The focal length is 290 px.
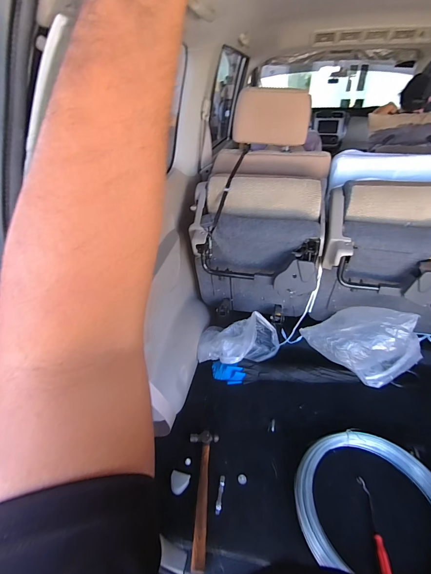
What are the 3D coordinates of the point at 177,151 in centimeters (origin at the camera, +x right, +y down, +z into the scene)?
(-15.0, -52.9, 112.6)

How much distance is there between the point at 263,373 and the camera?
1137 millimetres

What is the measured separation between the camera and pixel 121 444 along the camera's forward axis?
0.507 feet

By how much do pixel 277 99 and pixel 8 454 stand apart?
1235 millimetres

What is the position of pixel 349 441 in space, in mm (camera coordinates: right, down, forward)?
(439, 504, 942)

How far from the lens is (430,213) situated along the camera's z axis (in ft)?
3.112

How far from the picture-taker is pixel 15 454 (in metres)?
0.133

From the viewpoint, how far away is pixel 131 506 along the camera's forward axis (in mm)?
151

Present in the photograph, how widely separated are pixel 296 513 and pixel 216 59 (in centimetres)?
151.3

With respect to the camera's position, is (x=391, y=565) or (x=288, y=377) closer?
(x=391, y=565)

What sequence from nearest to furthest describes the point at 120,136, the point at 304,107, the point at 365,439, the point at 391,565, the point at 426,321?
the point at 120,136 < the point at 391,565 < the point at 365,439 < the point at 304,107 < the point at 426,321

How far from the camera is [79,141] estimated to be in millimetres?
147

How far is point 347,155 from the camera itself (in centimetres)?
109.5

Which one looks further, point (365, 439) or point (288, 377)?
point (288, 377)

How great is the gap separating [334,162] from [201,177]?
539 mm

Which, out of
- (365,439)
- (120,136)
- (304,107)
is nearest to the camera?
(120,136)

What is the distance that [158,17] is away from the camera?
15.3 centimetres

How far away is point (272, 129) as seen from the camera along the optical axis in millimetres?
1119

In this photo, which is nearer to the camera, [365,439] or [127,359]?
[127,359]

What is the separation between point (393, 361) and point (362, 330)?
8.64 inches

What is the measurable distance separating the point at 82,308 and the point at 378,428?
1255mm

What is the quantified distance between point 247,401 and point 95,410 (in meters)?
1.050

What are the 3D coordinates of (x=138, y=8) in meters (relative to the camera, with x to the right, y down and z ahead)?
(-0.039, -0.143, 0.148)
